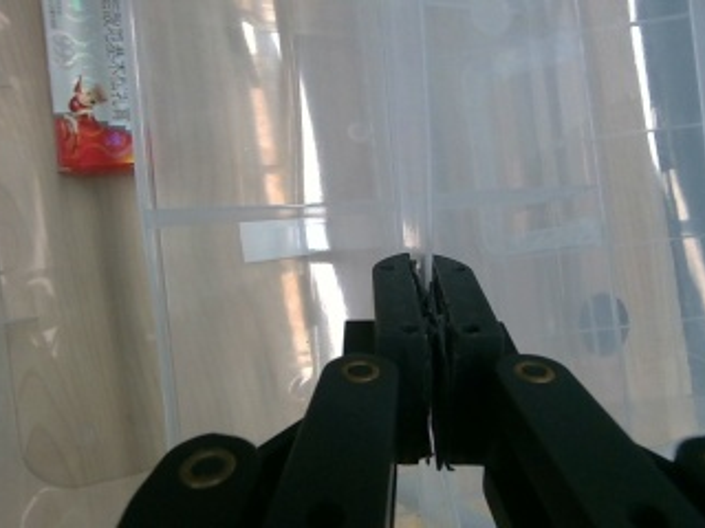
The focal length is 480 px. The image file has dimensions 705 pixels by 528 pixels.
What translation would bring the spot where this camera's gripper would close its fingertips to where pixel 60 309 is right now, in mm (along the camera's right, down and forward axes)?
(-167, 17, 145)

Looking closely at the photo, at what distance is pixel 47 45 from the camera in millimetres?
237

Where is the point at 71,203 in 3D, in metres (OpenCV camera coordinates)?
(-0.149, -0.032, 0.260)

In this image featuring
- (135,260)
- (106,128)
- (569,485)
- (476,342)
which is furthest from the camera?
(135,260)

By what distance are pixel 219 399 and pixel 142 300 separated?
0.07 meters

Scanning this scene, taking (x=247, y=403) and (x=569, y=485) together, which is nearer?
(x=569, y=485)

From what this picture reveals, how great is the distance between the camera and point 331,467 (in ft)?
0.18

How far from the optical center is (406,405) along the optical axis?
0.08 m

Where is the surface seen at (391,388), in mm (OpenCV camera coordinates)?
(6, 18, 70)

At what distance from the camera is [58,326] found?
25.6cm

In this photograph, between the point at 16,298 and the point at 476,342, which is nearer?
the point at 476,342

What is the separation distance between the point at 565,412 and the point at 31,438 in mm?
277

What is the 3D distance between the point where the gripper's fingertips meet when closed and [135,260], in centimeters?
20.6

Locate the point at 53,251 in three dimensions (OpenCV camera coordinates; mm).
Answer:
(-156, -6, 257)

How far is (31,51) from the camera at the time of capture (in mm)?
259

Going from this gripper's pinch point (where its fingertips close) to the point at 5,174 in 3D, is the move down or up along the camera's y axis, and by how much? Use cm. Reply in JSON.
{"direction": "up", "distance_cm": 5.2}

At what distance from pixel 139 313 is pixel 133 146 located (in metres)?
0.09

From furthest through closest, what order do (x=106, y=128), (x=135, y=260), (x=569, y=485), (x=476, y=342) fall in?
(x=135, y=260)
(x=106, y=128)
(x=476, y=342)
(x=569, y=485)

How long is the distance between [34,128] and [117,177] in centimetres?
4.6

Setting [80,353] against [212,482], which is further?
[80,353]

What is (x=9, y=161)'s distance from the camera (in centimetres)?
25.3

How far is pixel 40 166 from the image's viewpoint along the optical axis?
0.844 feet

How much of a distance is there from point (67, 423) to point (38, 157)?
5.51 inches

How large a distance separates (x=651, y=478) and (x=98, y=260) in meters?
0.27

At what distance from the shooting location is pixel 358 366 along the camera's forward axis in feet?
0.25

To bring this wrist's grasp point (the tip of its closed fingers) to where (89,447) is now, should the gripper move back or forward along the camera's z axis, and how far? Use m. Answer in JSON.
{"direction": "forward", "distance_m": 0.146}

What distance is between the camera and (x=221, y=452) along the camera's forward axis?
0.06 m
